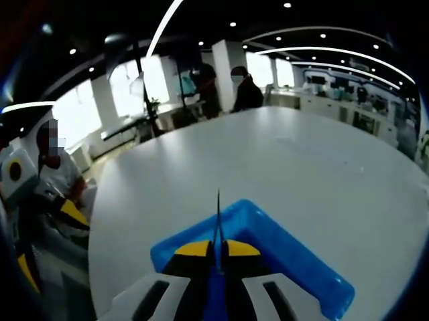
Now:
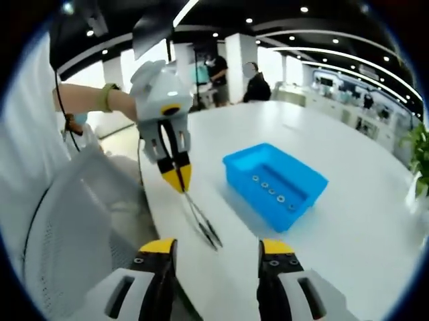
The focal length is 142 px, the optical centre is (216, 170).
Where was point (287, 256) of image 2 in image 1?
on the gripper
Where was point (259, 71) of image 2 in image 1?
[248, 75]
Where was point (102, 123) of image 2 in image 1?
[96, 142]
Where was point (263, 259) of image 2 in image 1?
on the gripper
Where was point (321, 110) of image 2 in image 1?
[317, 110]
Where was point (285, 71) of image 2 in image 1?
[276, 74]
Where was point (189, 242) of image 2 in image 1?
out of view
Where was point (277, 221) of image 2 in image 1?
out of view
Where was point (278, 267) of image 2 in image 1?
on the gripper
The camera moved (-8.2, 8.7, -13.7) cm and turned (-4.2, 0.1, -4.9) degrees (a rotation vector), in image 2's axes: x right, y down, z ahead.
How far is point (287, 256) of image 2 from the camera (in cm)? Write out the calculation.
In image 1: it moves with the camera, so can't triangulate
Depth by eye ≈ 7.1 cm
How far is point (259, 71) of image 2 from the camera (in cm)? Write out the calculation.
In image 1: (248, 75)
Lens distortion: too large to triangulate
Depth by eye ≈ 146.9 cm
